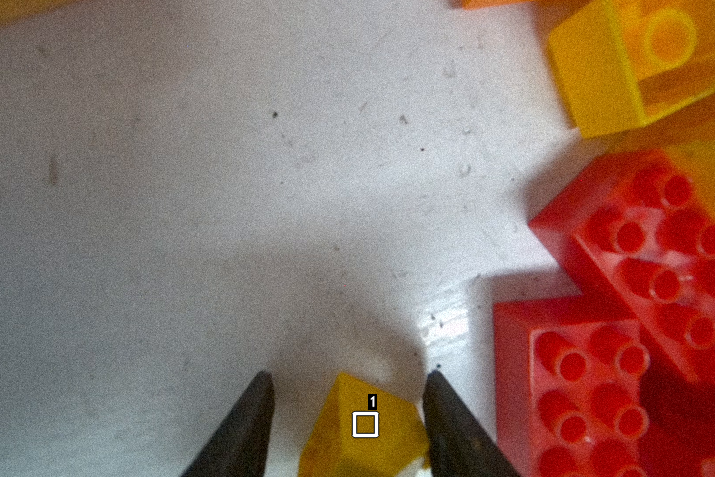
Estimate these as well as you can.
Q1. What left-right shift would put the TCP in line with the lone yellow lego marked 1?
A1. 5 millimeters to the right

